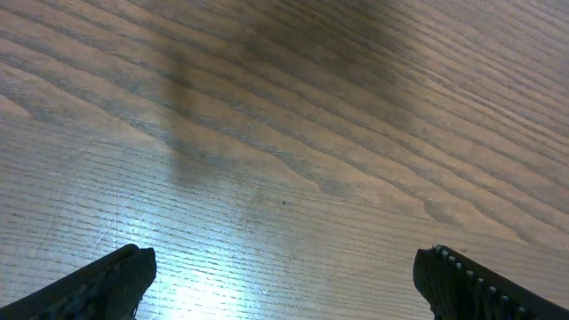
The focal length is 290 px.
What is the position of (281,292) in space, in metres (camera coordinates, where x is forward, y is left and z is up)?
(0.189, 0.004, -0.087)

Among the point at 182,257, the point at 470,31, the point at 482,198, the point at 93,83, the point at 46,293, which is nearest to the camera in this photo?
the point at 46,293

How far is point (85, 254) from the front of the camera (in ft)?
0.523

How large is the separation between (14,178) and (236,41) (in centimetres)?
13.6

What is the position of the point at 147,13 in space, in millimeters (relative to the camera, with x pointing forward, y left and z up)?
(150, 73, 77)

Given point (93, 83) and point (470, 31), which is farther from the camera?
point (470, 31)

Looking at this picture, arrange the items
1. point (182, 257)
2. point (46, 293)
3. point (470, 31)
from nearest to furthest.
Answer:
1. point (46, 293)
2. point (182, 257)
3. point (470, 31)

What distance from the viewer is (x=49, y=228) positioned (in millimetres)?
154

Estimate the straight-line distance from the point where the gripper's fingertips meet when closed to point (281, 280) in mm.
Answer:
103

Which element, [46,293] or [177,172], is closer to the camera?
[46,293]

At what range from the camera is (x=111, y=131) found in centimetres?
15.4

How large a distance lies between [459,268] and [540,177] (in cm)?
21.2

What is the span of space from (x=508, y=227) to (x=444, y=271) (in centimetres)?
19.2

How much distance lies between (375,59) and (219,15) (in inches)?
3.83

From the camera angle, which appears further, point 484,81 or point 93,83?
point 484,81

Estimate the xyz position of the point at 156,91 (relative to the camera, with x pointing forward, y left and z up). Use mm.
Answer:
(156, 70, 38)

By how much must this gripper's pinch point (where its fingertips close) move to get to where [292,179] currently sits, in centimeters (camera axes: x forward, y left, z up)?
(8.5, -0.5, 2.2)

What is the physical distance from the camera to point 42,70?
0.469ft

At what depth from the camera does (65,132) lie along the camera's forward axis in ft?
0.489

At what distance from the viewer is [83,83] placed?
0.485 ft

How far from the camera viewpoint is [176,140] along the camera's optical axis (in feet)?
0.531

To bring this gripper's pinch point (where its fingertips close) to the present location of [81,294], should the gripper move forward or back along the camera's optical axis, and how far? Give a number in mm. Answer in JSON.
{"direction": "back", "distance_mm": 29}

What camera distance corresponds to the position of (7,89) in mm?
141

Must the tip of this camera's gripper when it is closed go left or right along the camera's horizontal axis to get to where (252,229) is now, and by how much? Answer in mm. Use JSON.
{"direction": "left", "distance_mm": 20}

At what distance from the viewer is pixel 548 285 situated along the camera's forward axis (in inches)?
9.62

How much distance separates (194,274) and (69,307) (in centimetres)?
11.8

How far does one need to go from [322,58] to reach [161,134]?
103mm
